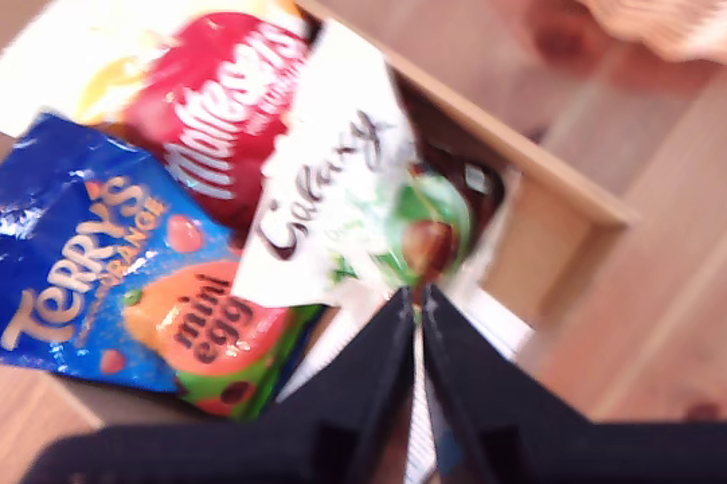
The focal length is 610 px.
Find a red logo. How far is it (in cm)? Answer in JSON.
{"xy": [219, 112], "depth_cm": 25.5}
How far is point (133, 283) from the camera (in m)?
0.266
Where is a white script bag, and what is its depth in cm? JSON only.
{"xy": [348, 192], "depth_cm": 24.7}
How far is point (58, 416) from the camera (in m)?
0.338
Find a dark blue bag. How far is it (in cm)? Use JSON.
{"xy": [106, 273], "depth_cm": 26.1}
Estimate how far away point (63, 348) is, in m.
0.261
